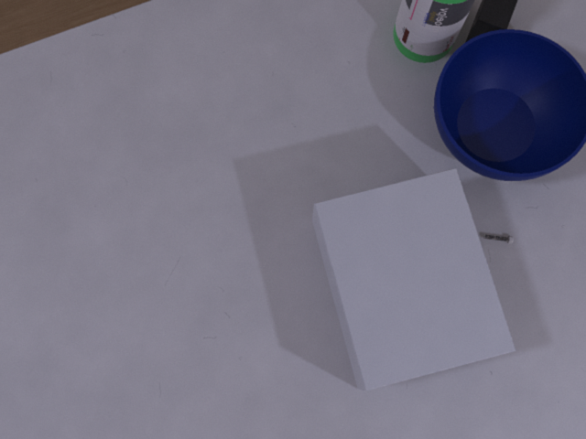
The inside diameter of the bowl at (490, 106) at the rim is 12.6 centimeters.
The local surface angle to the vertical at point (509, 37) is 5°.
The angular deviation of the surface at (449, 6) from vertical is 0°.
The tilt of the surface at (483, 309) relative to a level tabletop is 0°.
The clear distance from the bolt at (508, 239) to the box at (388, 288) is 2.3 centimeters.
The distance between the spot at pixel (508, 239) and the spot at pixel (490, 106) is 12.5 centimeters.
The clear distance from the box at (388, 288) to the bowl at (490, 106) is 1.5 centimeters.
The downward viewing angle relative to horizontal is 77°.
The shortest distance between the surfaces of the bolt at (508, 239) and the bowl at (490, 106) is 5.0 centimeters.
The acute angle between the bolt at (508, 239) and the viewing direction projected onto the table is 82°.
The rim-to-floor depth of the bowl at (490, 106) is 5.4 centimeters.
